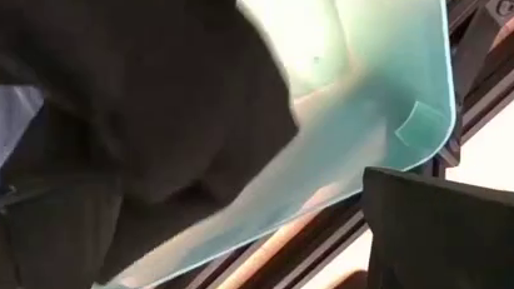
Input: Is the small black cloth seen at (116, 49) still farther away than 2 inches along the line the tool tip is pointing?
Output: no
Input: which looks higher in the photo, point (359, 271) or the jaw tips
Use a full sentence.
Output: The jaw tips are higher in the photo.
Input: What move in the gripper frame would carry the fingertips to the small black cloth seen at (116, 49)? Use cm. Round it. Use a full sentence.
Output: Measured from the fingertips in gripper coordinates, the small black cloth seen at (116, 49) lies 4 centimeters to the left, 3 centimeters up and 3 centimeters forward.
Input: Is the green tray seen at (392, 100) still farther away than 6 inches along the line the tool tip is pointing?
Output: no
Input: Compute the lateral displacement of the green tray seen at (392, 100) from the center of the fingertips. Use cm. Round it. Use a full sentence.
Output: The left/right displacement of the green tray seen at (392, 100) relative to the tool tip is 7 centimeters to the right.
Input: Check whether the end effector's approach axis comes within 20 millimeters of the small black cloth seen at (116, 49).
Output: no
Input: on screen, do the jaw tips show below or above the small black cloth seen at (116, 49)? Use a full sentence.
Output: In the picture, the jaw tips are below the small black cloth seen at (116, 49).
